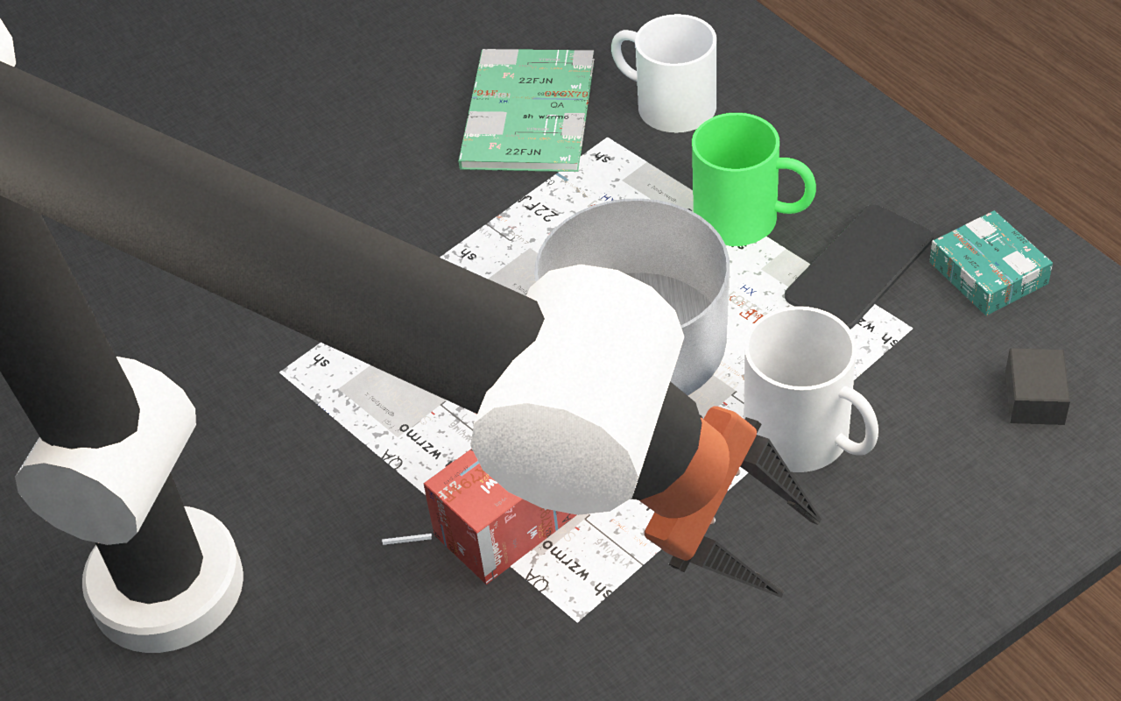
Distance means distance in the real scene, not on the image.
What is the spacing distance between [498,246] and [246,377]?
0.895 feet

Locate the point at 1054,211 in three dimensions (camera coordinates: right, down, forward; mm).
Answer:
(725, -204, 2518)

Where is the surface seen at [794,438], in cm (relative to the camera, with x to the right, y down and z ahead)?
(19.3, 7.3, 141.6)

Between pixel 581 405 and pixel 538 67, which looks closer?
pixel 581 405

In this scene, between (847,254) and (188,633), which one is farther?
(847,254)

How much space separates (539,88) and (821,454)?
555 millimetres

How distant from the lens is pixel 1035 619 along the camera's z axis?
1356mm

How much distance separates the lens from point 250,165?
1755 millimetres

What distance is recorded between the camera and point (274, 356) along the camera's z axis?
5.181ft

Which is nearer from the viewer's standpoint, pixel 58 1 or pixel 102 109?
pixel 102 109

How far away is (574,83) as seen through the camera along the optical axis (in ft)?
5.857

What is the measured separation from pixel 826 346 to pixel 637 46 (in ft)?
1.373

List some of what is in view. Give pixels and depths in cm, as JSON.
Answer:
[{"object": "book", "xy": [528, 110], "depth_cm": 176.2}, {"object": "mug", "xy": [805, 411], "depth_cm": 138.9}]

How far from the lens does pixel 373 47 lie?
6.128ft

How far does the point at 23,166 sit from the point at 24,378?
233 millimetres

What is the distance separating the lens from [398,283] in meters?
0.947

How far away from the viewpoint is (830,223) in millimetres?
1643

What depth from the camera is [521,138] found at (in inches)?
68.28
